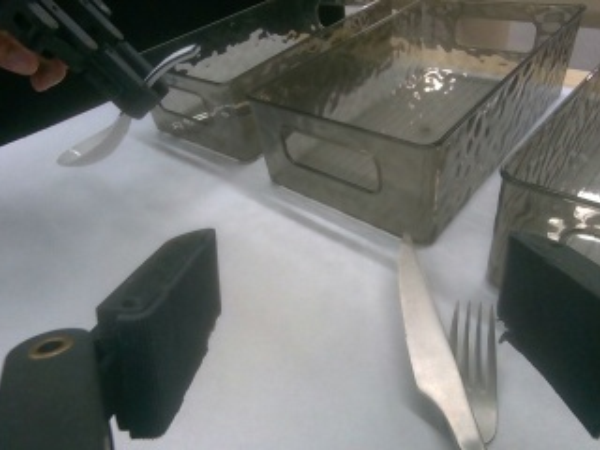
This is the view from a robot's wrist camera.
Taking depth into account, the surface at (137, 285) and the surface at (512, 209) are 6.8 in apart.
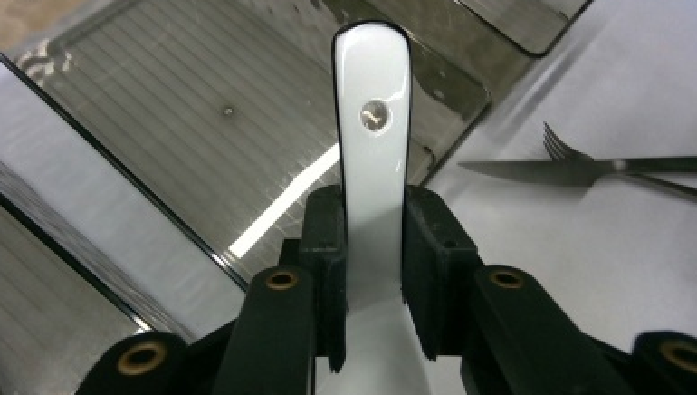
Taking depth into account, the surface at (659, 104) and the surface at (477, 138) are 6.6 in apart.
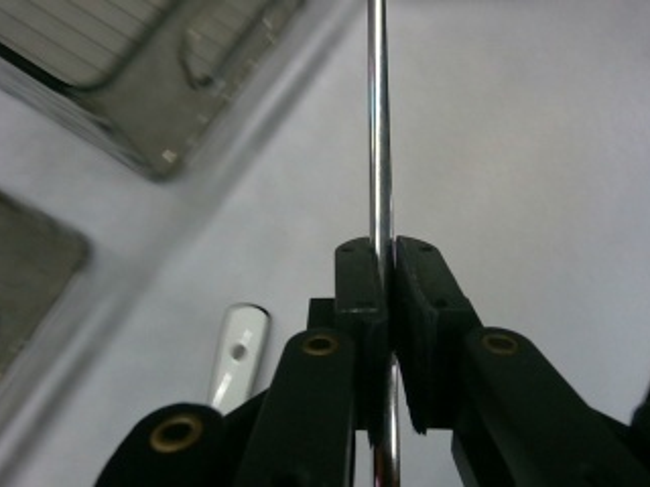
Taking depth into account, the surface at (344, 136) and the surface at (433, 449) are 5.6 in apart.
